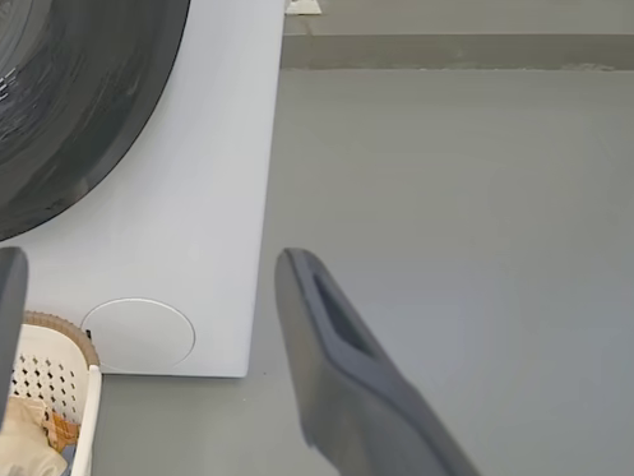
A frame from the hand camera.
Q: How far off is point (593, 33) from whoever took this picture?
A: Somewhere near 1.274 m.
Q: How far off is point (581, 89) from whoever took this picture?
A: Somewhere near 1.240 m.
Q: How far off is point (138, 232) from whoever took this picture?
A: Somewhere near 0.490 m.
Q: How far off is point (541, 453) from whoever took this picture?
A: Somewhere near 0.648 m.
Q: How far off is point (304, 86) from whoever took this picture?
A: Somewhere near 1.170 m.
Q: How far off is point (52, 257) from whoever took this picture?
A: Somewhere near 0.495 m.
